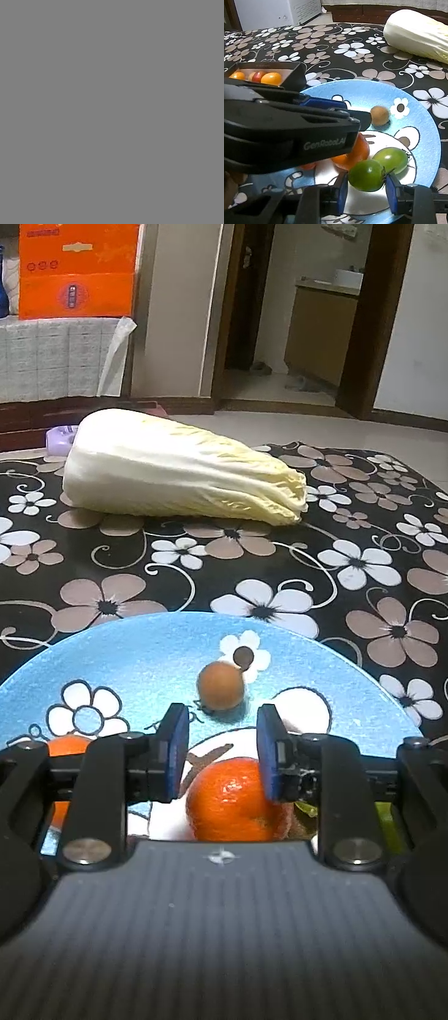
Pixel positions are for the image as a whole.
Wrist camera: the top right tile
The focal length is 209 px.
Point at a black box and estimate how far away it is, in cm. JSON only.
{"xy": [289, 77], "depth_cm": 28.6}
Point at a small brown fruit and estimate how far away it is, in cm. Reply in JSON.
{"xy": [380, 115], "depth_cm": 24.3}
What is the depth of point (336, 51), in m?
0.418
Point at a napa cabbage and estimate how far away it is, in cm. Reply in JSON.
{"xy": [432, 38], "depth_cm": 33.3}
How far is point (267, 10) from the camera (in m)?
1.658
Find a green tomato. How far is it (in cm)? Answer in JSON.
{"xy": [366, 175], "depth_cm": 13.2}
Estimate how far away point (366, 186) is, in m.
0.131
